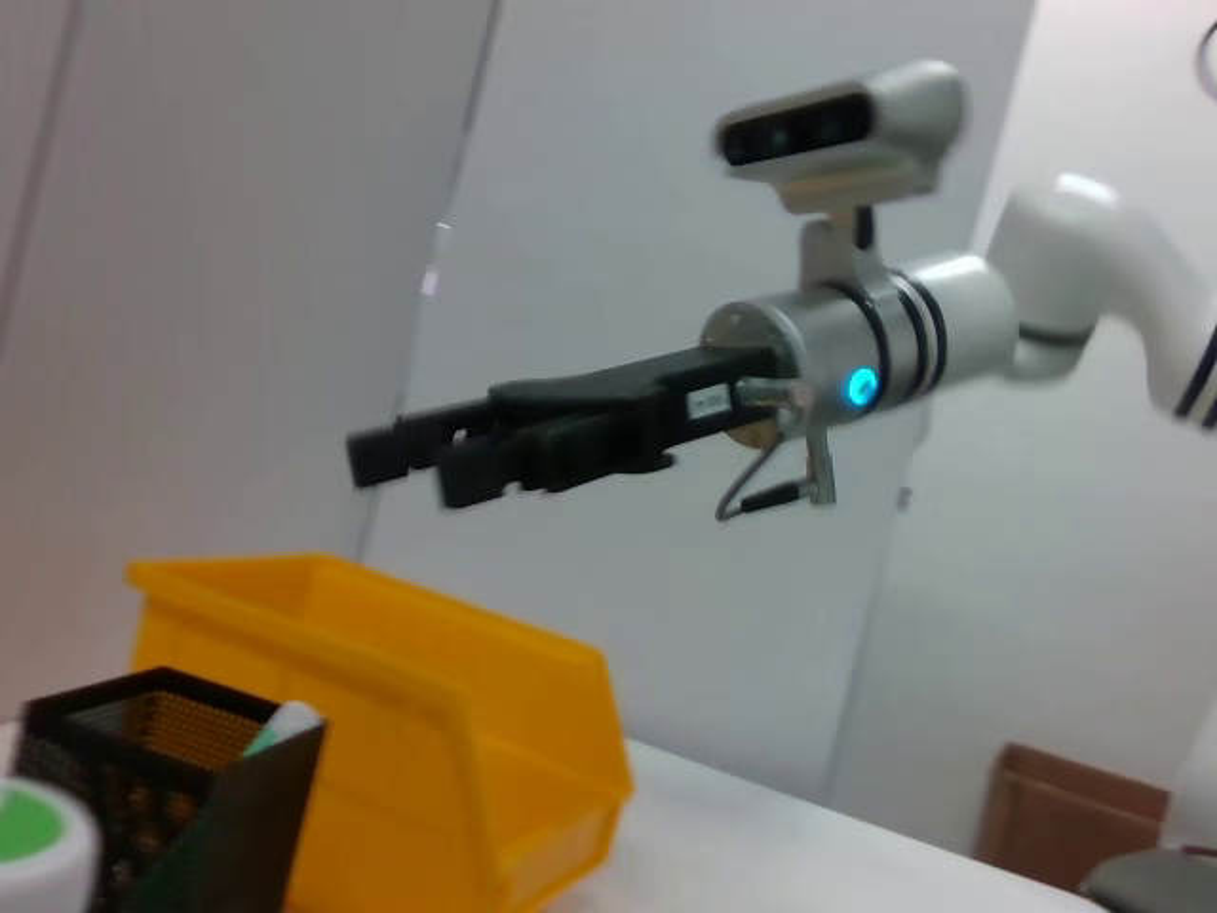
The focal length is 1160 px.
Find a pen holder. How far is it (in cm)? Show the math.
Position in the image: (200, 822)
Endpoints: (63, 790), (309, 790)
Apparent size = 309 - 63 = 246 px
Actual size ≈ 7.8 cm
Depth = focal length * actual size / apparent size = 1160 * 7.8 / 246 = 36.8 cm
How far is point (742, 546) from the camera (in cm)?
88.0
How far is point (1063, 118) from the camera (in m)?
2.030
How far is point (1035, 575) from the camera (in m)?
1.942
